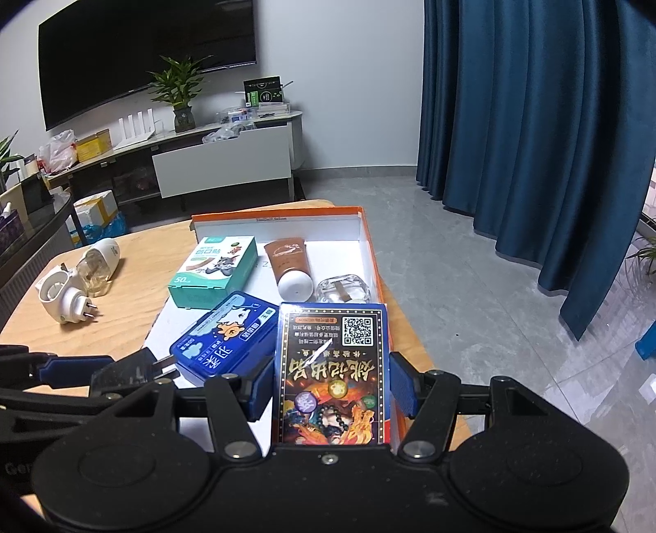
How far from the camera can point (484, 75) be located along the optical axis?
90.3 cm

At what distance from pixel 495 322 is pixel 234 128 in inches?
47.46

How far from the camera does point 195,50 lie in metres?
1.063

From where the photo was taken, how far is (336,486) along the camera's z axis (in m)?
0.047

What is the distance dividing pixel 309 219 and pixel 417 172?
4.763 feet

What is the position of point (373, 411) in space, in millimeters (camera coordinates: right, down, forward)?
(19, 52, 122)

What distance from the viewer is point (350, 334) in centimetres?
13.7

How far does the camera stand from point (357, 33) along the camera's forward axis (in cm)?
117.8

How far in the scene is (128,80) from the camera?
1.057 meters

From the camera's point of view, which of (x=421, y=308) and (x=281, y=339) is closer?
(x=281, y=339)

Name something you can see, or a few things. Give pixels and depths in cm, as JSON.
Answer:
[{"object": "blue card box", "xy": [333, 381], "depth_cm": 12.8}]

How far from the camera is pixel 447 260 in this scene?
1043mm

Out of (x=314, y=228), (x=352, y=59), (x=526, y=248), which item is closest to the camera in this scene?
(x=314, y=228)

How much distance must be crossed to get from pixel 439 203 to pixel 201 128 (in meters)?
1.215

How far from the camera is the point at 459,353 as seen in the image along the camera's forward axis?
712 mm

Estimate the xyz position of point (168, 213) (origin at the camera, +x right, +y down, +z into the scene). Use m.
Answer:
(-0.861, -0.402, 1.452)

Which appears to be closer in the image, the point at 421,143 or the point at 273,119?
the point at 273,119

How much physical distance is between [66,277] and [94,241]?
1.042 meters
